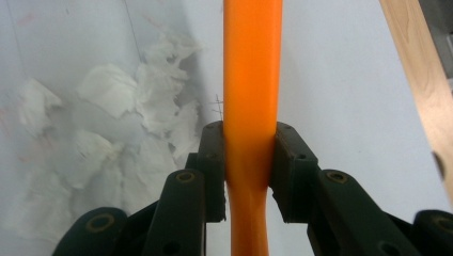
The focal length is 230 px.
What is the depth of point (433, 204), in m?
0.27
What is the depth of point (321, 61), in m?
0.26
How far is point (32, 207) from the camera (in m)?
0.17
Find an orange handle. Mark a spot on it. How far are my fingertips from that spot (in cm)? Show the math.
Where the fingertips would meet: at (244, 141), depth ~ 11.2 cm
Orange handle: at (252, 22), depth ~ 8.1 cm
Forward = object depth - fingertip depth = 8.1 - 11.2 = -3.1 cm
Right of the fingertips ~ 0.0 cm
Down from the fingertips ~ -4.3 cm
Distance = sqrt(forward**2 + right**2 + down**2) = sqrt((-3.1)**2 + 0.0**2 + (-4.3)**2) = 5.3 cm
